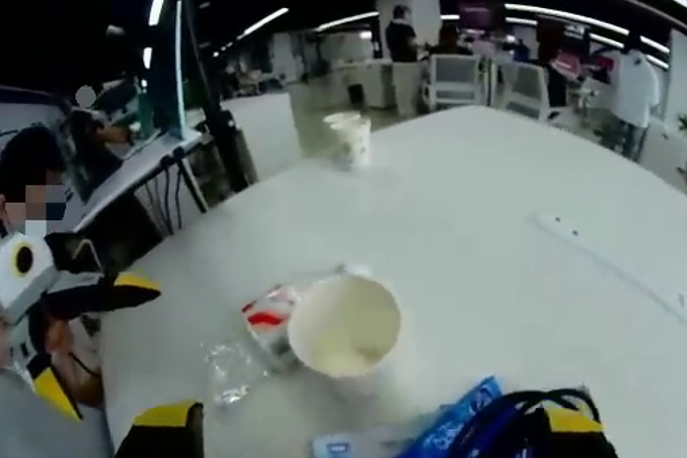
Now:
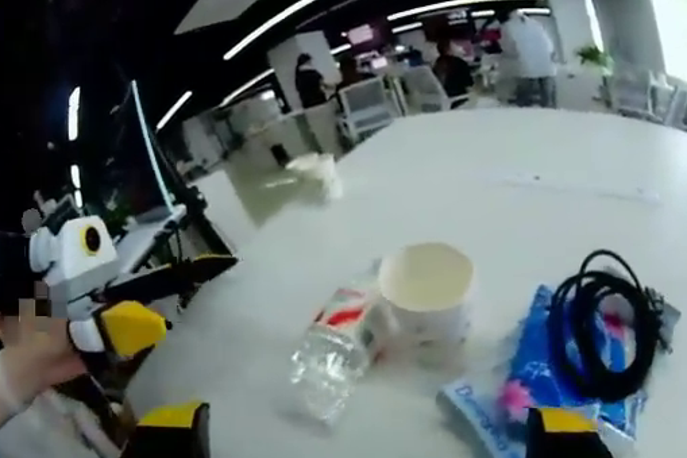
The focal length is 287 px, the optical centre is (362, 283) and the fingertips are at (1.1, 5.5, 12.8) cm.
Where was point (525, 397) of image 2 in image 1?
out of view
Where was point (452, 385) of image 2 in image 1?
[330, 438]
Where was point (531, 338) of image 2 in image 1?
[435, 438]
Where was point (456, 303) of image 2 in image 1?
[362, 372]
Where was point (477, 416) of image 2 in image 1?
out of view
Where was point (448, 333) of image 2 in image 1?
[354, 388]
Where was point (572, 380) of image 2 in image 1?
out of view
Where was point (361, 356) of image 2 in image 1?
[270, 362]
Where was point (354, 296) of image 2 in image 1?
[286, 301]
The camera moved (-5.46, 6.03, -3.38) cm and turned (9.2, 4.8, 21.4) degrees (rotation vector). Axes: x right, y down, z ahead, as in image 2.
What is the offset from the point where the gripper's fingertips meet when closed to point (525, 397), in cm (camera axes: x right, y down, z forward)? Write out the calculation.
In image 1: out of view, so can't triangulate
Estimated depth ≈ 16.0 cm
Right of the camera ≈ 11.0 cm
Down from the camera ≈ 7.7 cm
Offset = (right, down, depth) - fingertips = (11.0, 7.7, 16.0) - (1.1, 5.5, 12.8) = (9.9, 2.2, 3.2) cm
Would closing now pinch that exact spot? no
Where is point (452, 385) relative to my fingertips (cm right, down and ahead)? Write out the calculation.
In image 1: (330, 438)
Lens distortion: too large to triangulate
Estimated depth ≈ 18.5 cm
Right of the camera ≈ 6.3 cm
Down from the camera ≈ 7.1 cm
Offset = (right, down, depth) - fingertips = (6.3, 7.1, 18.5) - (1.1, 5.5, 12.8) = (5.2, 1.6, 5.7) cm
Would closing now pinch that exact spot? no
